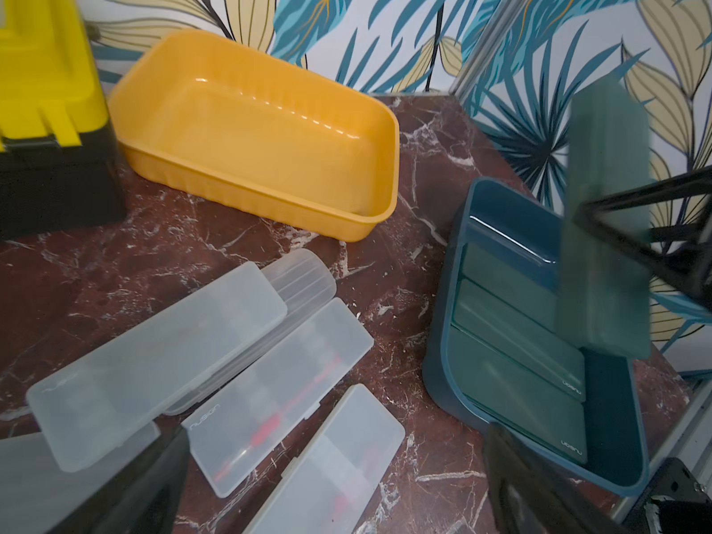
Pick the nearer of pixel 486,32 and the teal storage box at pixel 440,361.
Answer:
the teal storage box at pixel 440,361
Let me know the depth of pixel 678,351. Write numbers in words.
Answer:
fifty-nine centimetres
distance camera pixel 249,176
Write numbers in words.
Answer:
forty-one centimetres
I need to know which is nearer the camera, pixel 583,502 or pixel 590,333.
Answer:
pixel 583,502
What's the range from the camera to pixel 83,86? Write numbers in words.
Answer:
twenty centimetres
